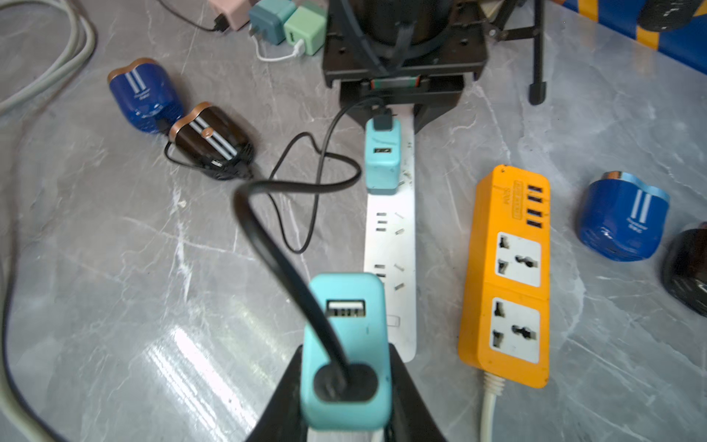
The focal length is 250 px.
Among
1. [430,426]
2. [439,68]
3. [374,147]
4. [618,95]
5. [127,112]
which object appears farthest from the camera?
[618,95]

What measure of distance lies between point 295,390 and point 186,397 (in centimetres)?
17.7

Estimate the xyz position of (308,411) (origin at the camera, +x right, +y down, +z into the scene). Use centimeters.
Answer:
(-1.0, 4.9, 6.7)

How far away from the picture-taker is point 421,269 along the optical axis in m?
0.22

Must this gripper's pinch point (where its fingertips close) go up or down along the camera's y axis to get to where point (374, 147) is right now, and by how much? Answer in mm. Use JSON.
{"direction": "up", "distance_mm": 97}

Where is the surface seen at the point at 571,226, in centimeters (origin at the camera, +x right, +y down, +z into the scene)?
(21.5, 0.9, 23.5)

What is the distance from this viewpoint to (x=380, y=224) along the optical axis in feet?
0.68

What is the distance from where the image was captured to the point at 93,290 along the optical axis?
213 millimetres

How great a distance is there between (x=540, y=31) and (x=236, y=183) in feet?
1.11

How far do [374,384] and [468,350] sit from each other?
15.0 centimetres

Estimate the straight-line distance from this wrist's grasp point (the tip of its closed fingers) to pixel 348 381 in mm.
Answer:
28

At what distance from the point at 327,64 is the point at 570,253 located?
26.0 cm

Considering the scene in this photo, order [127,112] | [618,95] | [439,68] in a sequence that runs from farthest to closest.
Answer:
[618,95] > [127,112] > [439,68]

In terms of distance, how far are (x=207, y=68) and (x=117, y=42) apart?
0.420ft

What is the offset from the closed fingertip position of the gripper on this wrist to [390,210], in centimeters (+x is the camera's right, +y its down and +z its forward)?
(3.7, -5.6, 11.5)

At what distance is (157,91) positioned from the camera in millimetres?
248

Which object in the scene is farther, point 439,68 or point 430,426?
point 439,68

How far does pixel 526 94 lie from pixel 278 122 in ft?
0.94

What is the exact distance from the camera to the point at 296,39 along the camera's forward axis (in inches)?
11.62

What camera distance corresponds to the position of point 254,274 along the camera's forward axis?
0.715 ft

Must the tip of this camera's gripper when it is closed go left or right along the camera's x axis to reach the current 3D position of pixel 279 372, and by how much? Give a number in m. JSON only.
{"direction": "left", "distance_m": 0.052}

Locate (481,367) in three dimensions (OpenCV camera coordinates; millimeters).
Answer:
(93, 96, 170)

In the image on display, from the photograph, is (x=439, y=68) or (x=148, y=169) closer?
(x=439, y=68)

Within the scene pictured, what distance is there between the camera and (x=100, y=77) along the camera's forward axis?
0.957ft

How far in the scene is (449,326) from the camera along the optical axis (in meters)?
0.20

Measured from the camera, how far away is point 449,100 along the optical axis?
0.17 m
